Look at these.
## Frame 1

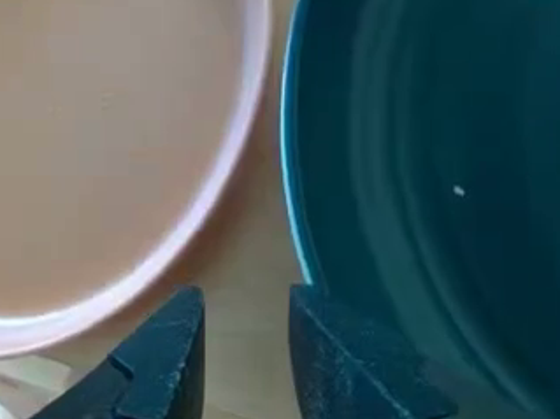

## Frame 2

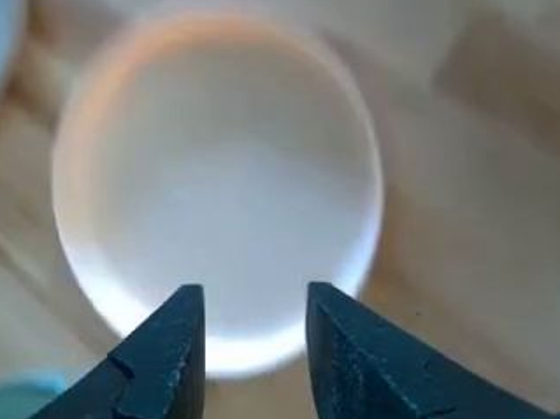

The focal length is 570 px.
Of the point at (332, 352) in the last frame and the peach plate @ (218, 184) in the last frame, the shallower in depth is the point at (332, 352) in the last frame.
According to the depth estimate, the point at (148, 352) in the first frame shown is 73 mm from the camera.
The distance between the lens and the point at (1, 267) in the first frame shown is 179 mm.
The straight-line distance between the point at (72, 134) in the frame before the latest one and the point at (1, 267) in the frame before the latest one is 51 mm.
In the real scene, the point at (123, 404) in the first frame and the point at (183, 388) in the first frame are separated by 10 mm, point to point.
